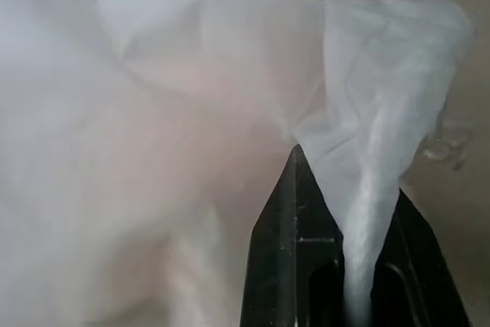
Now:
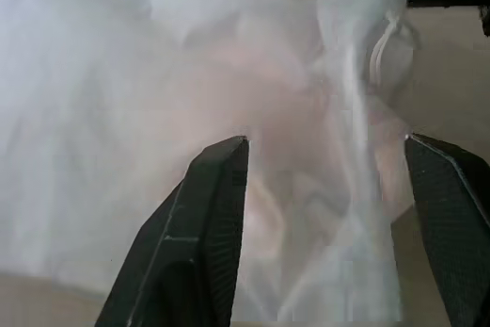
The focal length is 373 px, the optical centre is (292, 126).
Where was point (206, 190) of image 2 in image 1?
on the gripper
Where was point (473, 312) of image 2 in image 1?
on the gripper
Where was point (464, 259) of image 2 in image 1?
on the gripper
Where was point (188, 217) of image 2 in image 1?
on the gripper
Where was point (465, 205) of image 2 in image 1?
on the gripper
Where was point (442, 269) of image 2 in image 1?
on the gripper
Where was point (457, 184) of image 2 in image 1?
on the gripper
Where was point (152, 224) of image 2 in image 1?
on the gripper
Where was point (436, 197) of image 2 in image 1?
on the gripper
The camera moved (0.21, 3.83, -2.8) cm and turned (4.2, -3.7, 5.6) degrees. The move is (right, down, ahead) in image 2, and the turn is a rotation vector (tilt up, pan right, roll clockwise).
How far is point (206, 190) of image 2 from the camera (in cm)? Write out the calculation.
Match in image 1: it moves with the camera, so can't triangulate
Depth by eye: about 6.9 cm
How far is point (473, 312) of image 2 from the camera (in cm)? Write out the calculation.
Match in image 1: it moves with the camera, so can't triangulate
Depth by eye: about 6.5 cm
